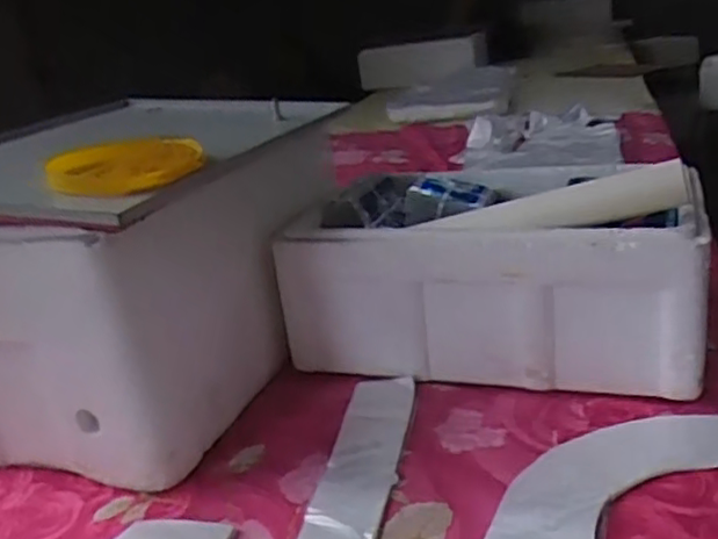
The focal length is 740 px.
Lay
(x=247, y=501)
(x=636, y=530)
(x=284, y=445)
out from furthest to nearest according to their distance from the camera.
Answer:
(x=284, y=445) > (x=247, y=501) > (x=636, y=530)

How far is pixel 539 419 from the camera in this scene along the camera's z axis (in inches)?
25.48

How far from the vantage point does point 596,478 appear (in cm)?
55.9

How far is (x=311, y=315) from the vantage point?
71.5 centimetres

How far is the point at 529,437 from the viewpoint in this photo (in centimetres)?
62.5

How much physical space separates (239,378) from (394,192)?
0.287 metres

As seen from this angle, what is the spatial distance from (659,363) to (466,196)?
0.274 meters

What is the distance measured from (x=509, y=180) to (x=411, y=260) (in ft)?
0.785

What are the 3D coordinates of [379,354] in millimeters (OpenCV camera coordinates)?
(20, 82, 709)

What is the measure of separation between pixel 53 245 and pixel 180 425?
0.599 feet

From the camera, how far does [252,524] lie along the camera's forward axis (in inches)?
22.25

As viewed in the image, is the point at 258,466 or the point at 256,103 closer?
the point at 258,466

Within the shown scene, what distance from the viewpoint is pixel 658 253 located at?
600mm

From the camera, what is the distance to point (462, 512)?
0.548 meters

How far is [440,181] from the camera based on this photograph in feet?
2.710

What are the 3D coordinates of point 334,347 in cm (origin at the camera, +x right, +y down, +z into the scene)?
(-2.4, 7.7, 72.4)

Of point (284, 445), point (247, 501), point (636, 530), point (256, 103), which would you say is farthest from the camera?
point (256, 103)

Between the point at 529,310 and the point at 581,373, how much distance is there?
0.075m

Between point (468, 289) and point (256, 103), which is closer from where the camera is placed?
point (468, 289)

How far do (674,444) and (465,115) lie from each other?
1452 millimetres

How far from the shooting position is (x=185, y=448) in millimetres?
611

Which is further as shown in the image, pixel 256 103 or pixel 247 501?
pixel 256 103

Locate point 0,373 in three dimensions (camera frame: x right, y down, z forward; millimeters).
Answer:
(-294, 85, 606)
